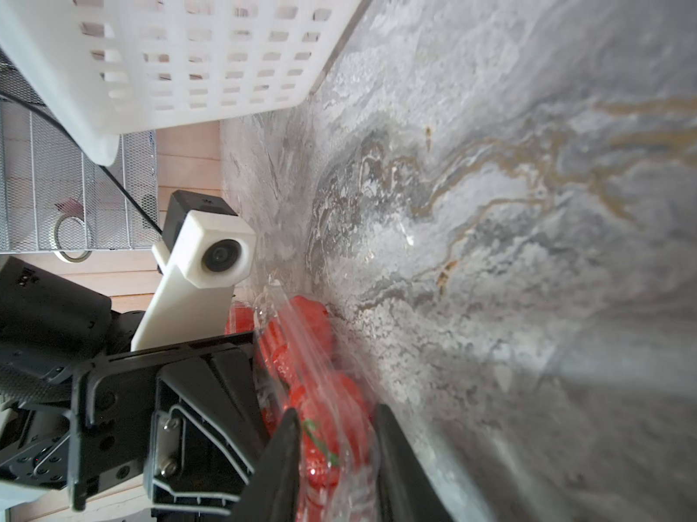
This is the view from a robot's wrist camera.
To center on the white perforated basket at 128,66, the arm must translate left.
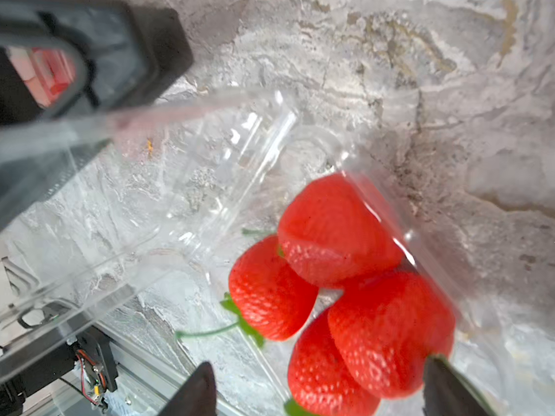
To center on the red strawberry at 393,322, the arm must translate right.
